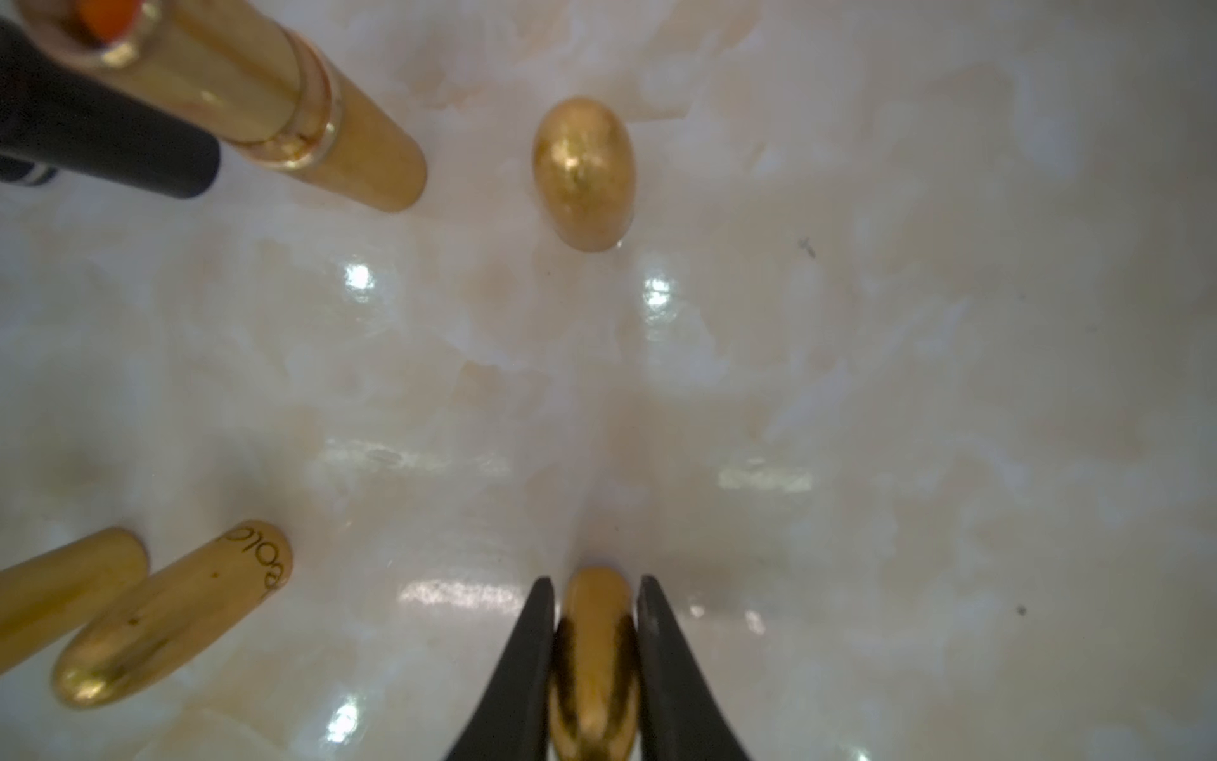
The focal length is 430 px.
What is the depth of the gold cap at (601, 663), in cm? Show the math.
True size ≈ 1.5 cm
Opposite edges: (556, 663), (637, 663)
Apparent size = 637 - 556 = 81 px
Depth = focal length · true size / apparent size = 430 · 1.5 / 81 = 8.0 cm
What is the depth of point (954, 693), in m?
0.11
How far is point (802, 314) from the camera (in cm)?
9.8
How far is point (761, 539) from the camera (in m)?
0.10
